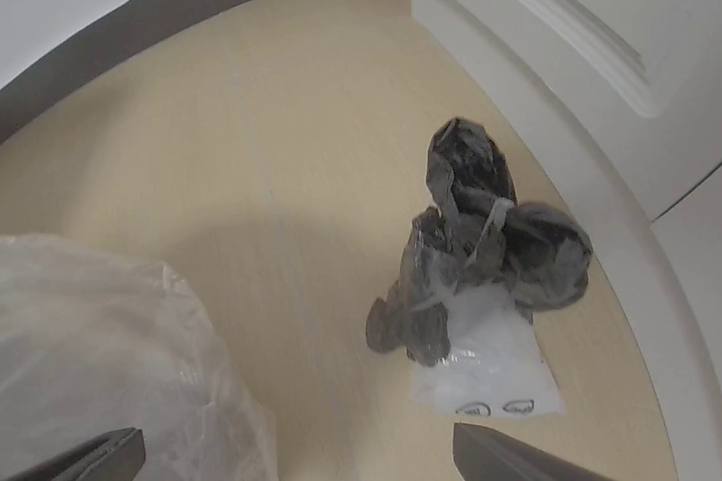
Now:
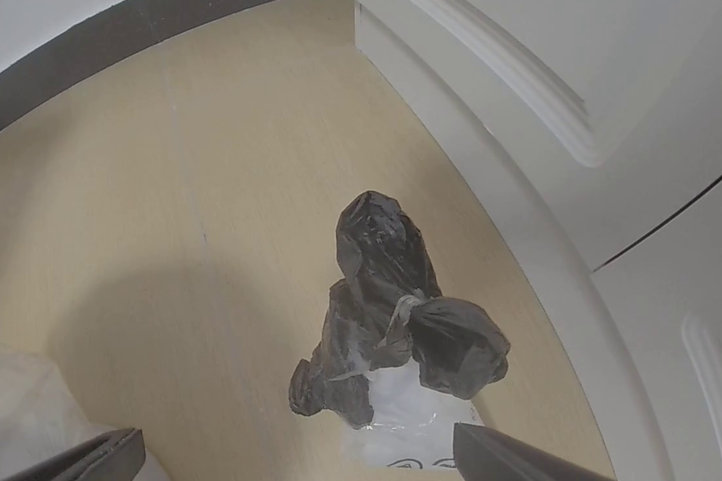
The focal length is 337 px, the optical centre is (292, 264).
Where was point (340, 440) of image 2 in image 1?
[408, 386]
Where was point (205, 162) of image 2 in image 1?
[269, 124]
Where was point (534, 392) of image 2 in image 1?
[594, 349]
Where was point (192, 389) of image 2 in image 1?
[258, 337]
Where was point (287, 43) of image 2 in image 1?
[343, 14]
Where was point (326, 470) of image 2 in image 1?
[391, 418]
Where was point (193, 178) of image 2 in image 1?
[258, 138]
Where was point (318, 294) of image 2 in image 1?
[390, 239]
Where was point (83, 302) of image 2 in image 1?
[148, 256]
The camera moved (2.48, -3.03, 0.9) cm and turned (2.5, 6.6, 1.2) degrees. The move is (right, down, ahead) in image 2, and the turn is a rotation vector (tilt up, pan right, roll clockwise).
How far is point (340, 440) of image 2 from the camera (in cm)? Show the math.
Match in image 1: (408, 386)
Lens distortion: too large to triangulate
Estimated depth ~ 24.2 cm
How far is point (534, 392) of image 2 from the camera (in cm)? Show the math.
Match in image 1: (594, 349)
Lens distortion: too large to triangulate
Estimated depth ~ 23.0 cm
